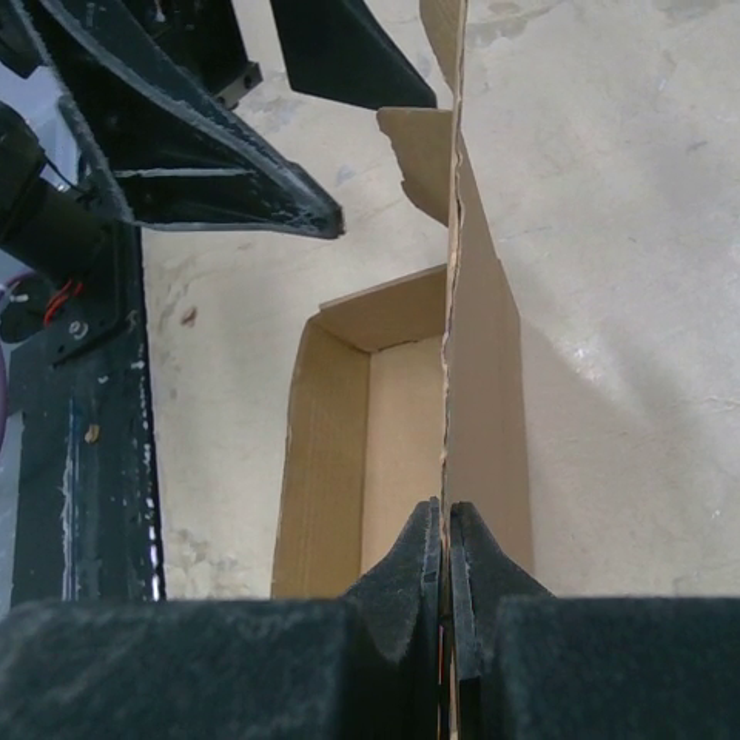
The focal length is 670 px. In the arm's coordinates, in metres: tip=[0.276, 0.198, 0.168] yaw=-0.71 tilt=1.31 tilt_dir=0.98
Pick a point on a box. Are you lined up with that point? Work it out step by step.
Box: pixel (404, 386)
Where the gripper would land if lowered straight down: (601, 600)
Error right in the image ≈ -0.095 m
Error up in the image ≈ 0.119 m
Image right, in the arm's axes = (cos(yaw), sin(yaw)) = (cos(-0.71), sin(-0.71)) = (0.758, -0.652)
Image up, in the arm's axes = (-sin(yaw), cos(yaw)) = (0.652, 0.758)
Move = error right · image right + error up · image up = -0.095 · (0.758, -0.652) + 0.119 · (0.652, 0.758) = (0.006, 0.152) m
Goal = tip + move = (0.276, 0.198) + (0.006, 0.152) = (0.282, 0.350) m
Length of the move = √(0.006² + 0.152²) = 0.152 m
Lined up (within 0.02 m)? 0.152 ≥ 0.02, so no
